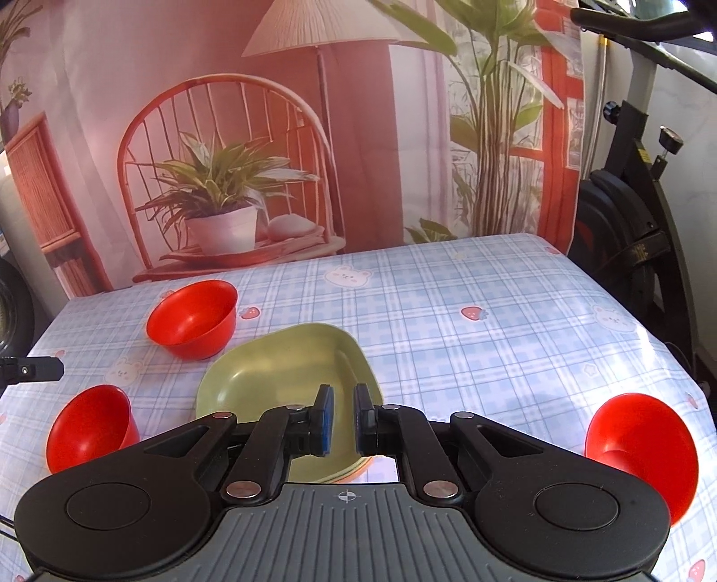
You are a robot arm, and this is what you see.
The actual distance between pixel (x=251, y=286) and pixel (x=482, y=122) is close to 48.5 centimeters.
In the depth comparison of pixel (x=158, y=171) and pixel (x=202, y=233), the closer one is pixel (x=158, y=171).
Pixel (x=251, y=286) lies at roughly 48.3 centimeters from the camera.
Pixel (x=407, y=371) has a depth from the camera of 31.9 centimeters.
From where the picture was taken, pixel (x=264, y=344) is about 30.7 centimeters away.
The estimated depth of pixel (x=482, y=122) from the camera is 48.6 centimeters.
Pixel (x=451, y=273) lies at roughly 43.8 centimeters from the camera.
